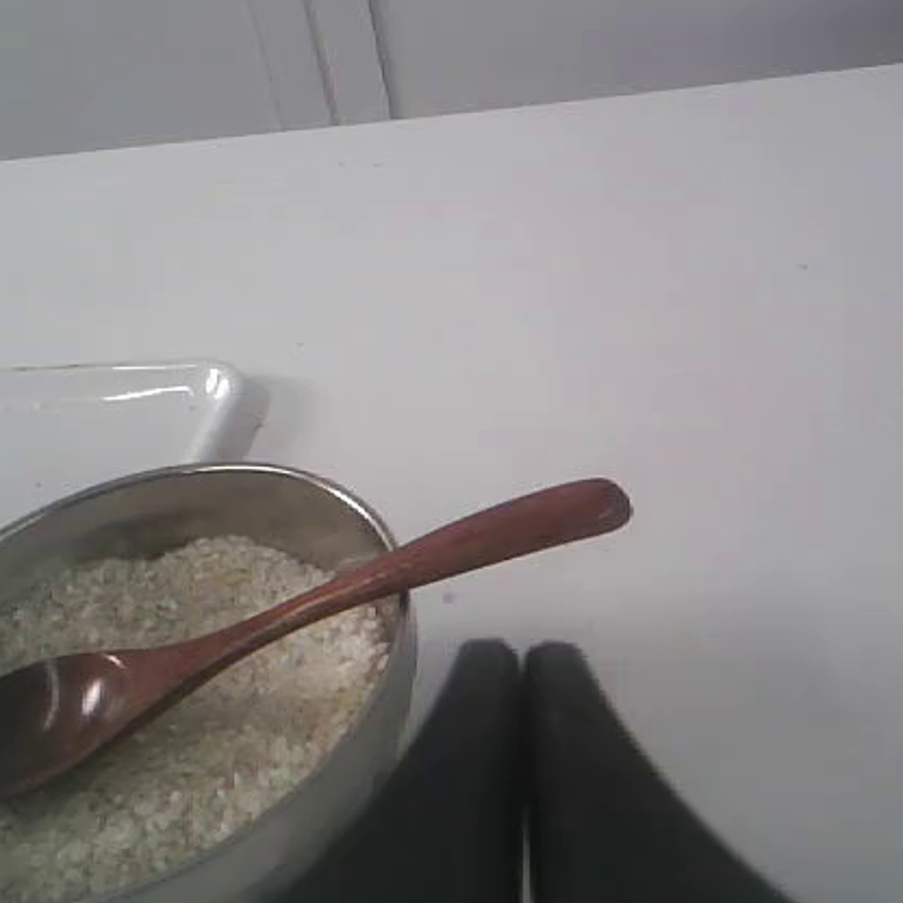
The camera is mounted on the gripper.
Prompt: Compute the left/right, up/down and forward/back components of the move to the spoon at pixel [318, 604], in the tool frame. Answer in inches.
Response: left 1.8 / down 2.3 / forward 5.1

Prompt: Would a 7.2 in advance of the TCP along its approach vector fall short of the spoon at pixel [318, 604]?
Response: No.

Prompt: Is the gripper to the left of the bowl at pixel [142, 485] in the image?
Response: No.

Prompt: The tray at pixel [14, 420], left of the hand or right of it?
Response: left

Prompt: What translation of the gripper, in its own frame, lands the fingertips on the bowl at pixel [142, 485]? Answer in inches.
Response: left 4.2 / down 2.1 / forward 7.7

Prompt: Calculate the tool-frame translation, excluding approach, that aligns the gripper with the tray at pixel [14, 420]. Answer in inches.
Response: left 8.6 / down 3.6

